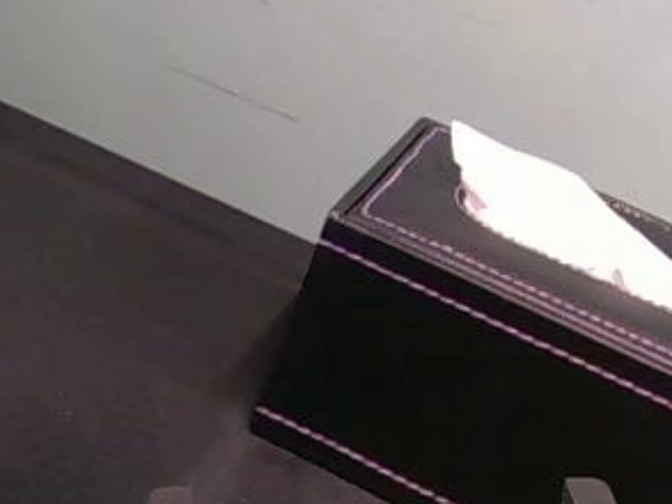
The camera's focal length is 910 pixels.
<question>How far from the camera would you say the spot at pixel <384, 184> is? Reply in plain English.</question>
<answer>From the viewpoint of this photo, the spot at pixel <384, 184> is 31.8 cm away.</answer>
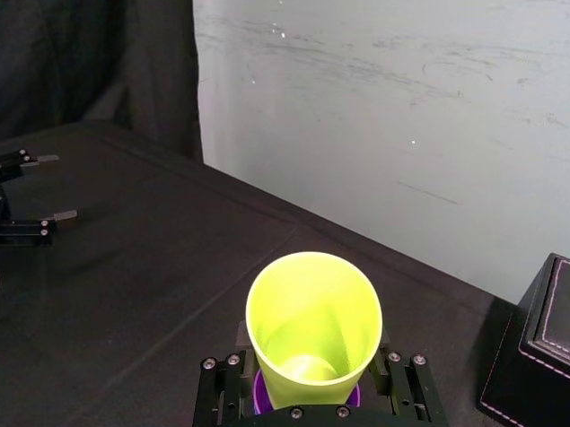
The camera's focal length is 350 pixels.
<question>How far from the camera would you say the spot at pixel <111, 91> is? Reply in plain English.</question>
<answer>From the viewpoint of this photo, the spot at pixel <111, 91> is 79.4 cm away.</answer>
